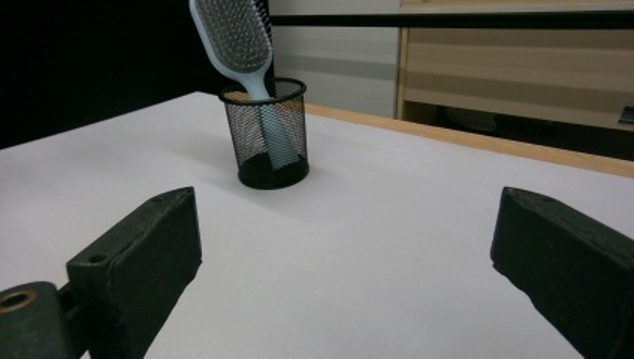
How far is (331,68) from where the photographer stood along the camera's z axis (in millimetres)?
1666

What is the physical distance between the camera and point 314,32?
1620 mm

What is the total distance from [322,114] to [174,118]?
0.263 metres

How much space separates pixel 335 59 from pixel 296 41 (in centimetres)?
24.8

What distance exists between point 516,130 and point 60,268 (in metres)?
2.100

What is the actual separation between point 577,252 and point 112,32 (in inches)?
47.63

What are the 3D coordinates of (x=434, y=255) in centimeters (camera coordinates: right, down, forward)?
(9.2, 5.9, 25.2)

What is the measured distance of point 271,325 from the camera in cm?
20.7

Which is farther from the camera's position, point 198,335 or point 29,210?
point 29,210

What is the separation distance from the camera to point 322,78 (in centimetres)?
172.3

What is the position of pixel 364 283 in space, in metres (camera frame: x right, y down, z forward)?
(0.034, 0.075, 0.232)

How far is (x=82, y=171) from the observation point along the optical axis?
0.408m

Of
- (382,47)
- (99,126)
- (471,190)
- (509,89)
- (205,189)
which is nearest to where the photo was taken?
(471,190)

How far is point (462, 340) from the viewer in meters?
0.191

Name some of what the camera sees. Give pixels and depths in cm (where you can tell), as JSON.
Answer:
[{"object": "black mesh cup", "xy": [272, 135]}, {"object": "light blue hairbrush", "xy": [234, 41], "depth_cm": 34.3}]

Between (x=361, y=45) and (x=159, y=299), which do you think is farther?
(x=361, y=45)

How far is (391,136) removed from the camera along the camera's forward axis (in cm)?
45.3

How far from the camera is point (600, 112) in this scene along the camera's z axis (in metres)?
1.141
